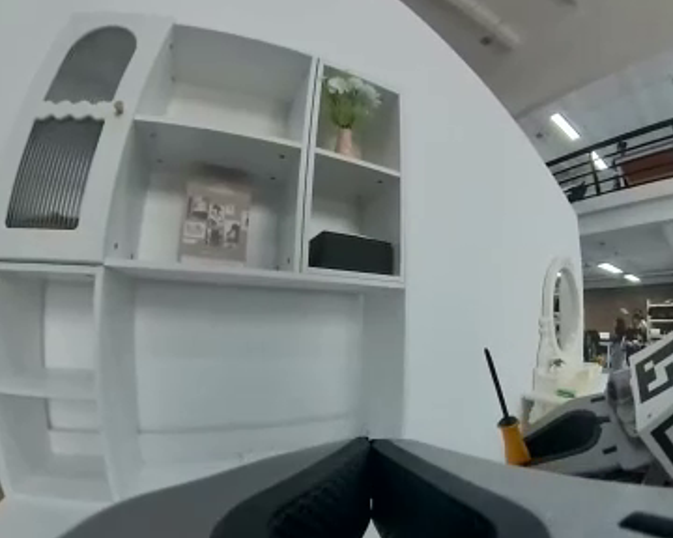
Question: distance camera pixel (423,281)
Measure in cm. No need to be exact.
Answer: 102

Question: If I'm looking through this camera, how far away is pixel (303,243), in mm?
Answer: 638

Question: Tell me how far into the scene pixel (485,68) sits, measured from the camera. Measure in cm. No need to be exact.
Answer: 396

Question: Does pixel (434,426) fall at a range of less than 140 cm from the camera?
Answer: Yes.

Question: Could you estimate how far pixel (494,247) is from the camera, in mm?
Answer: 1254

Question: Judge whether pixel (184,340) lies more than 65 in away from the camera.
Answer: No.

